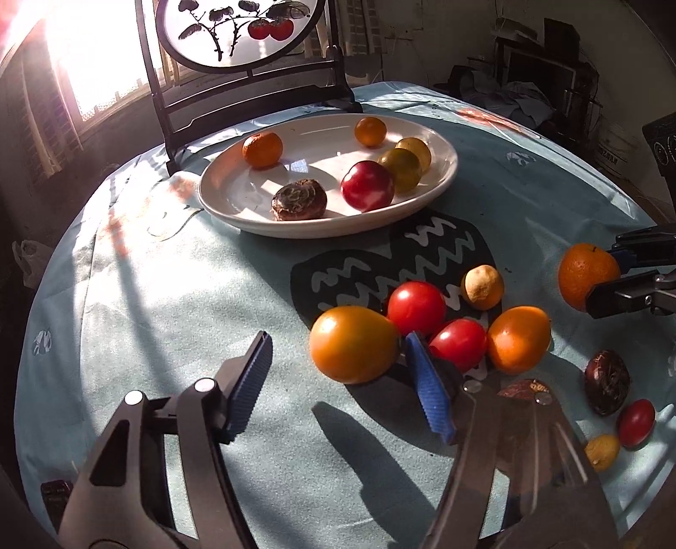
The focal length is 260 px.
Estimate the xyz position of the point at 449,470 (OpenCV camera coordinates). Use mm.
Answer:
(52, 95, 86)

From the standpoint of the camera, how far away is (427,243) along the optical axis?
17.8 centimetres

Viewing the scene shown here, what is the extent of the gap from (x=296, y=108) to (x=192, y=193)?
1.206 ft

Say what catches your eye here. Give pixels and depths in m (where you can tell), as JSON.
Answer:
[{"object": "white oval plate", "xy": [237, 203], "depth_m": 0.230}, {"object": "red tomato", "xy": [366, 186], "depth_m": 0.178}, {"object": "dark water chestnut", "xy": [299, 199]}, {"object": "yellow-orange tomato", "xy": [353, 344], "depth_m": 0.106}]

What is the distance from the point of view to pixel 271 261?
0.182 metres

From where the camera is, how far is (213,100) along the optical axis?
0.785m

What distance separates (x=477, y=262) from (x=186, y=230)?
255 millimetres

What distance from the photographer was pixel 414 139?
21.8 cm

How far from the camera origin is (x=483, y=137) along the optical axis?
0.294 m

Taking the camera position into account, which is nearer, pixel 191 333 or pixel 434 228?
pixel 191 333

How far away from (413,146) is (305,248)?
13.9 cm

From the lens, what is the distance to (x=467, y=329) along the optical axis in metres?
0.111

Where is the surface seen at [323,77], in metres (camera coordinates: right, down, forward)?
(-0.063, -0.836, 0.920)

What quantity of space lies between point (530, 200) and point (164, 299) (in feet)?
1.163

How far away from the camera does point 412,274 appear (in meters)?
0.168

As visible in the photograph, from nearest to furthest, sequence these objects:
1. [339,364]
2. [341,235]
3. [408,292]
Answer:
[339,364] < [408,292] < [341,235]

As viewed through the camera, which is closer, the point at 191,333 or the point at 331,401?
the point at 331,401

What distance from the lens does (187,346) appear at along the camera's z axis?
0.462 ft
